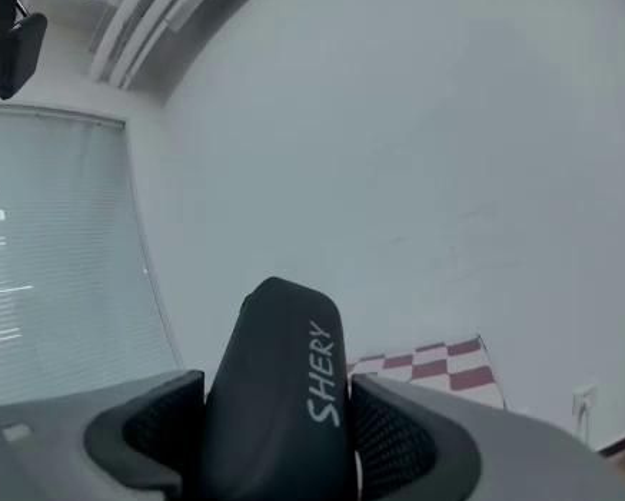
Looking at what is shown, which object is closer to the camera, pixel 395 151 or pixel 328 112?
pixel 395 151

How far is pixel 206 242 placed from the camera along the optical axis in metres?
0.986

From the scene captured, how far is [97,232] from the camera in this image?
65.2cm

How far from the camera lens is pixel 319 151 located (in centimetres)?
70.5

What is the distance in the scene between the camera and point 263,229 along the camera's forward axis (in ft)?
2.718

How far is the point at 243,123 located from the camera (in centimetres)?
84.4

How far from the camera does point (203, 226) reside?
990mm

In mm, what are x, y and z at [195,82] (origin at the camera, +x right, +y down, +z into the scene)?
(-649, -1021, 999)

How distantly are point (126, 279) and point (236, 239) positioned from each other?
20.14 inches

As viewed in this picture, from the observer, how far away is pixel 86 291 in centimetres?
54.5

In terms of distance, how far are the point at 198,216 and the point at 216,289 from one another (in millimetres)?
390

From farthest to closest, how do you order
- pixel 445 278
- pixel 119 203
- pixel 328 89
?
1. pixel 119 203
2. pixel 328 89
3. pixel 445 278

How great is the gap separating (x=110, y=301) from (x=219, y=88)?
1.124 m

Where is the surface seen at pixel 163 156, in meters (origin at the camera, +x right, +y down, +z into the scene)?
(-0.864, -0.585, 1.062)

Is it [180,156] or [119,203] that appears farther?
[180,156]

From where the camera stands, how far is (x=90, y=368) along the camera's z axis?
1.481 feet

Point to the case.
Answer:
[275,434]

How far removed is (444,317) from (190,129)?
142.3 cm
